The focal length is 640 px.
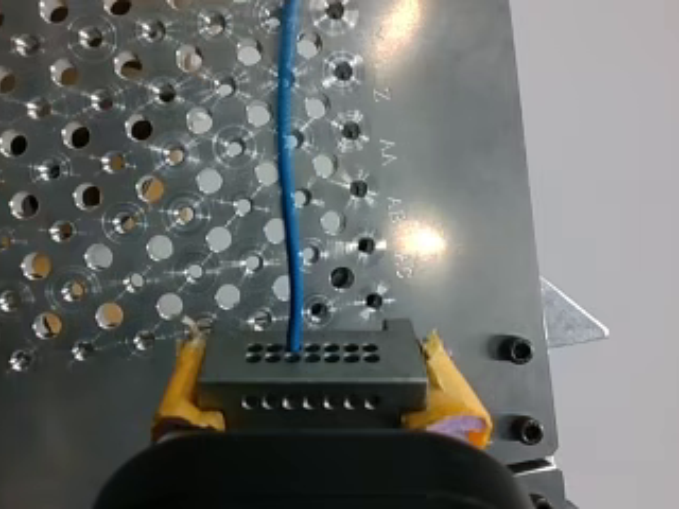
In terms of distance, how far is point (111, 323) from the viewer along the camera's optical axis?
0.687ft

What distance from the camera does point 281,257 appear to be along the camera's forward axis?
0.218 m

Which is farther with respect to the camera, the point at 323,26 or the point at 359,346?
the point at 323,26

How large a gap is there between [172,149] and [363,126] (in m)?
0.065

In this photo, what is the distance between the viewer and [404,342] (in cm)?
12.5

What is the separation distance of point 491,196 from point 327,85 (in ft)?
0.228

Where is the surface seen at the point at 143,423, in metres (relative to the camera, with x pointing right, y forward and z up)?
(-0.067, 0.213, -0.057)

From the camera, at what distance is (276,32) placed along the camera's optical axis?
0.703 feet

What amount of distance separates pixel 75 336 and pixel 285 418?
12.2 cm

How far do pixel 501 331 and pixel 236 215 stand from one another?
0.104 m

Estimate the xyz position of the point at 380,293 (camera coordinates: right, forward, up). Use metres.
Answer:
(0.015, 0.226, -0.014)

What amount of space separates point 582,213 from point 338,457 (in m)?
0.208

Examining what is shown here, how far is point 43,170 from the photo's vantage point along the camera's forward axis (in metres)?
0.204

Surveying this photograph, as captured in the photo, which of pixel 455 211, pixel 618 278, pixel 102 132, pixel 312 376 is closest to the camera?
pixel 312 376

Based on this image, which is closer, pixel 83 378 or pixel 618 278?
pixel 83 378

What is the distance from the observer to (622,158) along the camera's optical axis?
10.35 inches

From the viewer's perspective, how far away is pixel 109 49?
0.206m

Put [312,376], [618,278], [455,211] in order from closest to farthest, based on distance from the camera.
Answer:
[312,376], [455,211], [618,278]

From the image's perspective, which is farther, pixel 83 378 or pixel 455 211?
pixel 455 211

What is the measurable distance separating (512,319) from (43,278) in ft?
0.534

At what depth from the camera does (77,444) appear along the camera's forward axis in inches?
8.24

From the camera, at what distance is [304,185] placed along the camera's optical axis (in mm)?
219

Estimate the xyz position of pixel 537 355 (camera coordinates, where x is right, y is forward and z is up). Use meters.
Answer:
(0.072, 0.237, -0.037)
